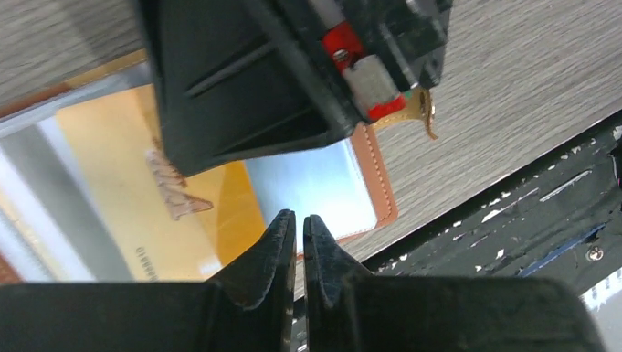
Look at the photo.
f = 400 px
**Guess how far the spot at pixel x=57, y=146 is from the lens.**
13.1 cm

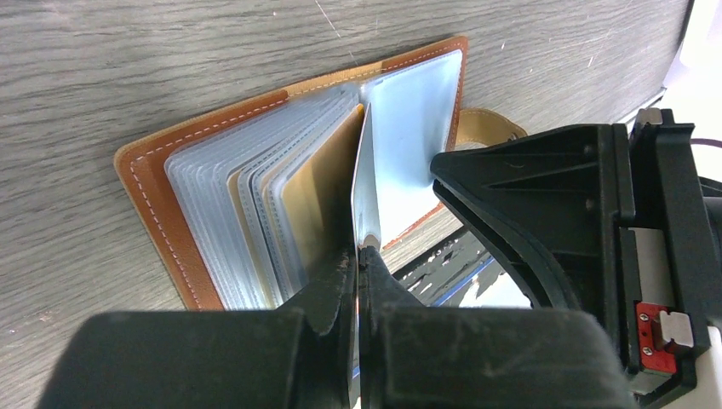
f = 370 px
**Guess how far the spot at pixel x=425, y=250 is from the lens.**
25.4 cm

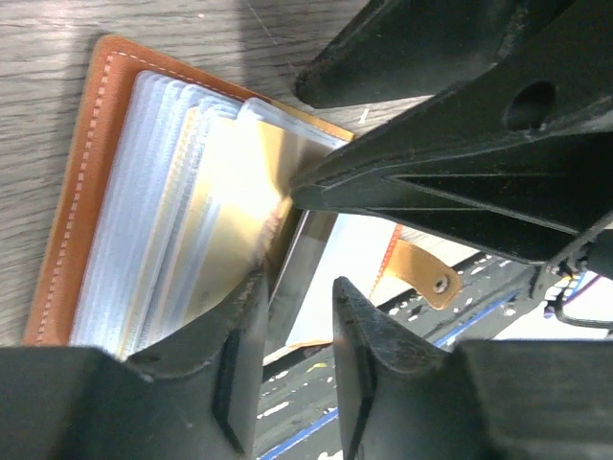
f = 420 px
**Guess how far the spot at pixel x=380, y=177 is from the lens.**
11.0 cm

